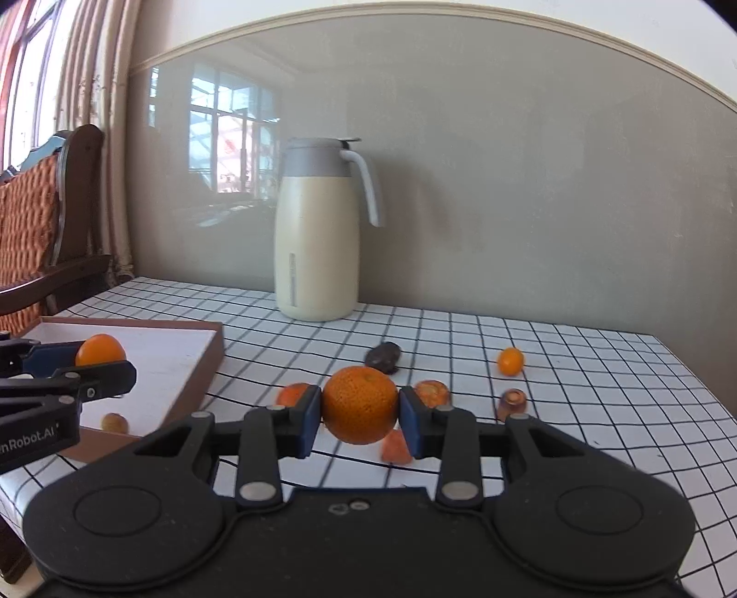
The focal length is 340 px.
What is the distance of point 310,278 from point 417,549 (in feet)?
1.50

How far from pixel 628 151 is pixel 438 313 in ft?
1.55

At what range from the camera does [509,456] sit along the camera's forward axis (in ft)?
0.26

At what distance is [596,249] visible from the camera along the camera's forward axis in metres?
0.50

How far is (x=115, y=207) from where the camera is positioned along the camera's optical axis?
2.140 feet

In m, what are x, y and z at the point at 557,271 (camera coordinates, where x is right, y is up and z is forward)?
(0.344, 0.072, 0.531)

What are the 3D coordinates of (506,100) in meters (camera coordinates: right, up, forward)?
(0.243, 0.354, 0.457)

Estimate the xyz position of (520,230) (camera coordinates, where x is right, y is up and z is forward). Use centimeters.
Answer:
(26.9, 14.0, 52.6)

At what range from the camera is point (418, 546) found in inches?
1.73

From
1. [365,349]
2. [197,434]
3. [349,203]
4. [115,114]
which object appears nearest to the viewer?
[197,434]

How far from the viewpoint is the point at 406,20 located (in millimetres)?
438

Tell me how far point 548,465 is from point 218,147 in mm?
732

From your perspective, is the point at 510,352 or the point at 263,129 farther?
the point at 263,129

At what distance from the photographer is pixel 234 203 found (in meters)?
0.63

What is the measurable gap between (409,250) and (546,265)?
0.804ft

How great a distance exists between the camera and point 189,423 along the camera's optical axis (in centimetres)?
8.0

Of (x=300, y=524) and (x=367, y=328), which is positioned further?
(x=367, y=328)

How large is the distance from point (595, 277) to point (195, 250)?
81.0 centimetres

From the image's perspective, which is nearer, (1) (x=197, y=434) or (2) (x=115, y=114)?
(1) (x=197, y=434)

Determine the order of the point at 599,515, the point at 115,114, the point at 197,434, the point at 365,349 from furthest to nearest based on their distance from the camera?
the point at 115,114 > the point at 365,349 > the point at 197,434 > the point at 599,515

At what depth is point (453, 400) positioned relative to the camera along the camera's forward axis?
0.34 m

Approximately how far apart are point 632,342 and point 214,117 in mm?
908

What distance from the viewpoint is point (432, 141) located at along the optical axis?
1.681ft
